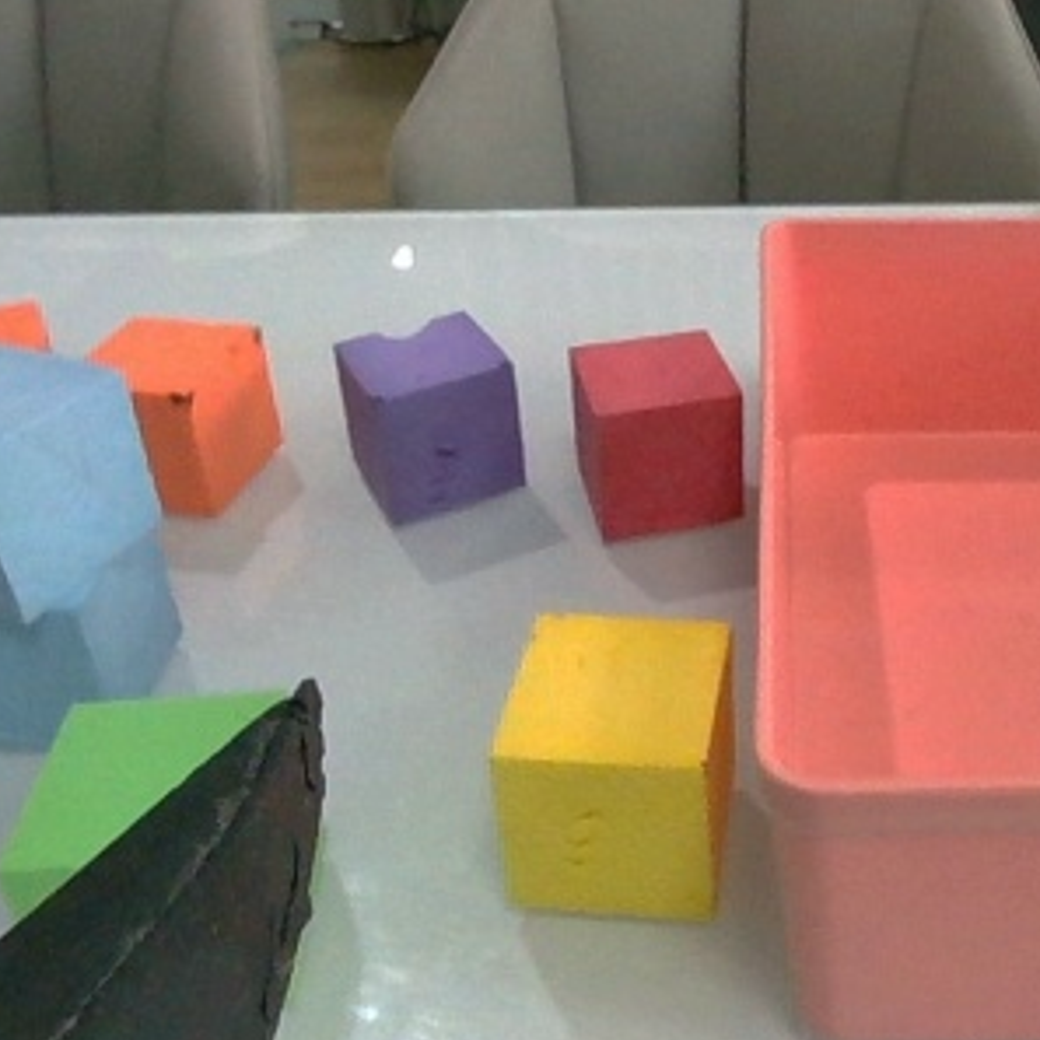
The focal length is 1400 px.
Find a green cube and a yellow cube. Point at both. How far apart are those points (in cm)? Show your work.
Green cube: at (124, 754), depth ≈ 37.7 cm
Yellow cube: at (614, 740), depth ≈ 37.9 cm
Difference in the image plane ≈ 13.3 cm
Depth difference = 37.9 − 37.7 = 0.2 cm
Distance = √(difference in the image plane² + depth difference²) = √(13.3² + 0.2²) = 13.3 cm
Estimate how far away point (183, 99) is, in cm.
99.8
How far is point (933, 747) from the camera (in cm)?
46.7
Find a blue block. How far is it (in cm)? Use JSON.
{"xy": [1, 477], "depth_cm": 41.1}
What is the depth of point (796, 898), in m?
0.340
